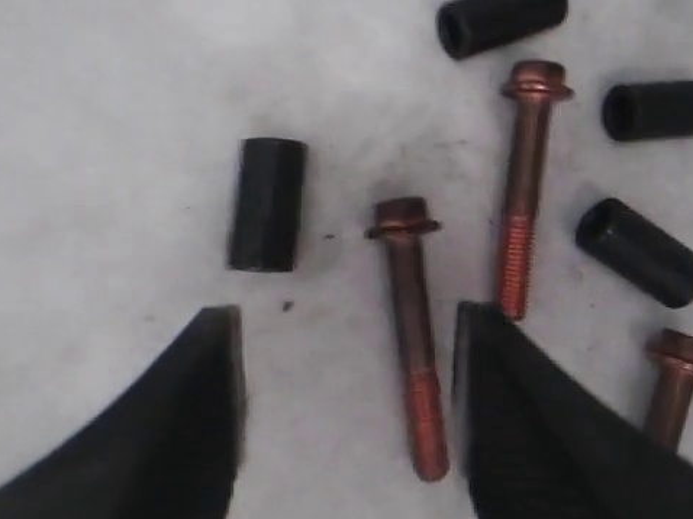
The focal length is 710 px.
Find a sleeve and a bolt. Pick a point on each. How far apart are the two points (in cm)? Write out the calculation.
Sleeve: at (266, 205), depth ≈ 18.7 cm
Bolt: at (406, 332), depth ≈ 19.4 cm
Offset across the image ≈ 5.1 cm
Depth offset = 19.4 − 18.7 = 0.7 cm
Distance = √(offset across the image² + depth offset²) = √(5.1² + 0.7²) = 5.1 cm
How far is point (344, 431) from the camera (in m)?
0.196
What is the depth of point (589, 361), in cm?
21.4
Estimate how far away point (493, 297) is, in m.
0.208
